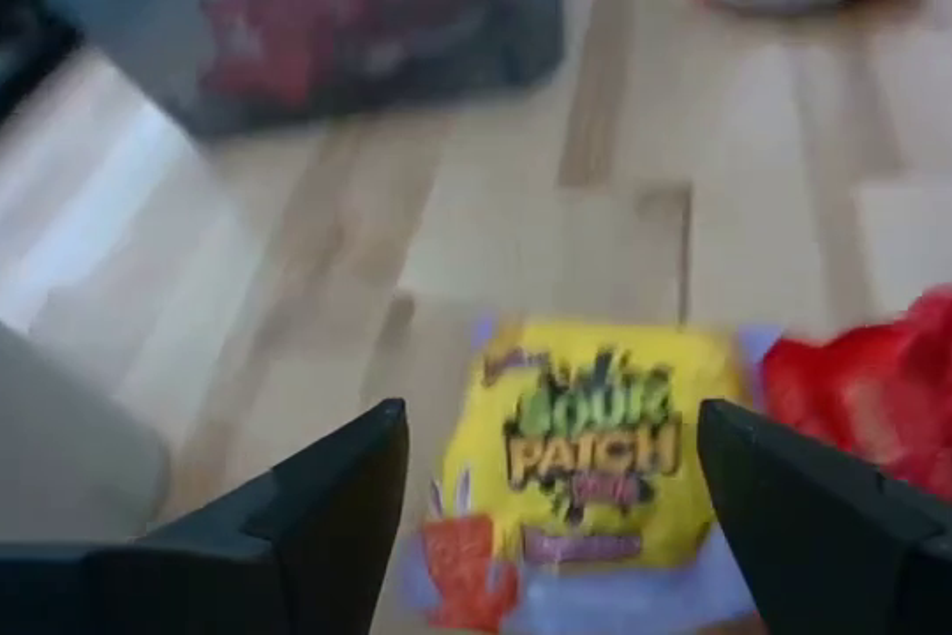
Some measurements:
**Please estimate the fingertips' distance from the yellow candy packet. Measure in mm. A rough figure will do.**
~18 millimetres

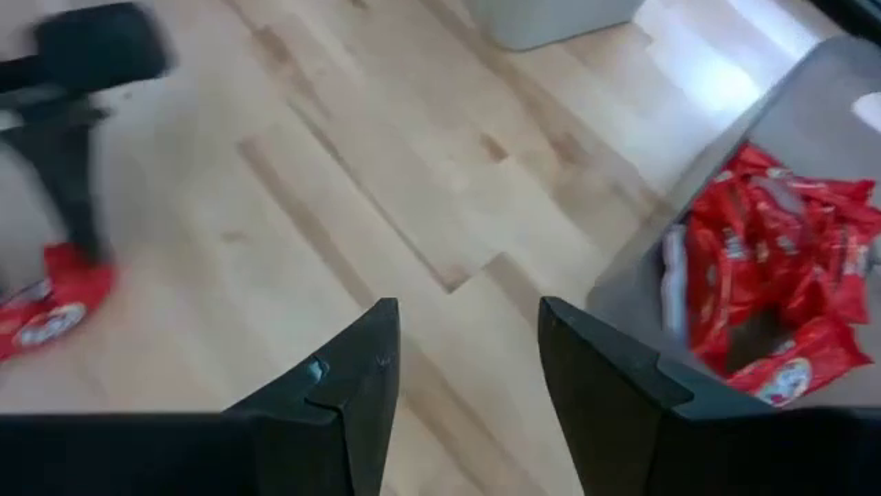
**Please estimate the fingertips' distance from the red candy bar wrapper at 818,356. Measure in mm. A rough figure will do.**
~227 millimetres

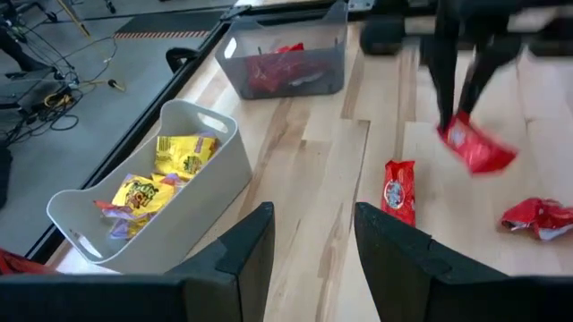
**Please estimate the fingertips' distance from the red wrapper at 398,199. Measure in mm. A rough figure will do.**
~212 millimetres

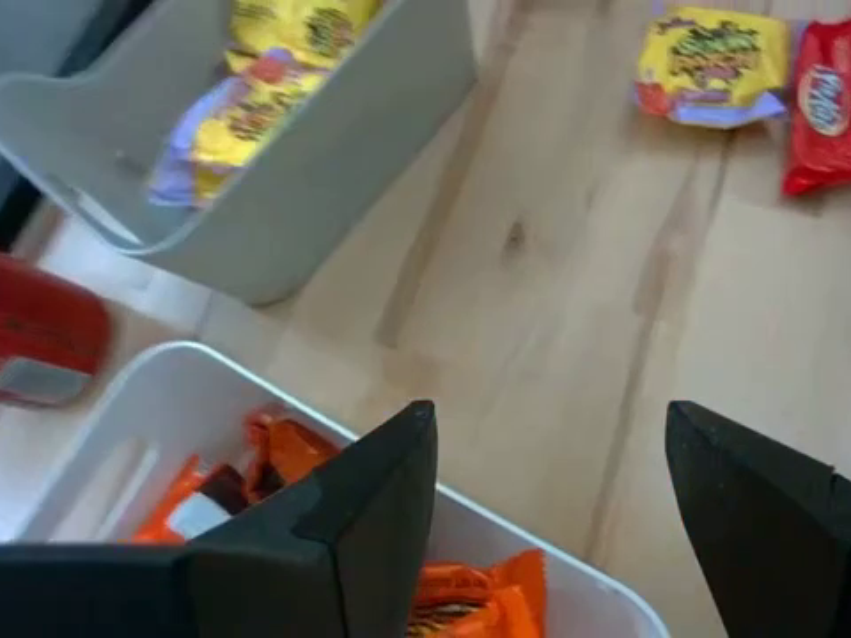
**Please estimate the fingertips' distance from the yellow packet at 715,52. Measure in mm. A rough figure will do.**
~236 millimetres

